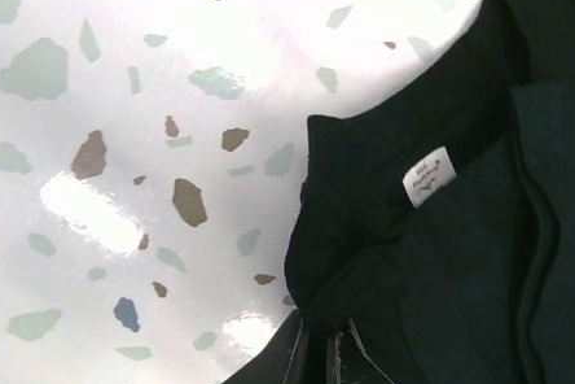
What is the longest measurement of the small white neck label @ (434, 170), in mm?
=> It measures roughly 25mm.
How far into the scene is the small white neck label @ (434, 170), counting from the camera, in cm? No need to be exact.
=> Looks like 22cm.
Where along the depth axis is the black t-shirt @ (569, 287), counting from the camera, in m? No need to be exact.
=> Depth: 0.25m.
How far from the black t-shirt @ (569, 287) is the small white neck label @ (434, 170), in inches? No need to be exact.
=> 4in or so.
